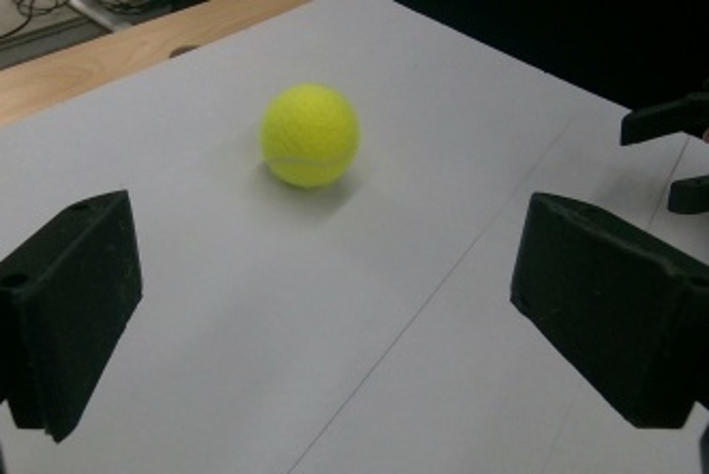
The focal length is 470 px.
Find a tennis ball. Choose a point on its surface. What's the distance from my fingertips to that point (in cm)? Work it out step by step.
Where the fingertips would meet: pixel (318, 237), depth ≈ 10.8 cm
Tennis ball: pixel (309, 125), depth ≈ 28.0 cm
Forward = object depth - fingertip depth = 28.0 - 10.8 = 17.2 cm
Right of the fingertips ≈ 0.2 cm
Down from the fingertips ≈ -7.5 cm
Total distance = sqrt(forward^2 + right^2 + down^2) = sqrt(17.2^2 + 0.2^2 + (-7.5)^2) = 18.8 cm
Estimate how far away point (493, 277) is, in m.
0.297
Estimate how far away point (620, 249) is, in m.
0.074
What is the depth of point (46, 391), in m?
0.071
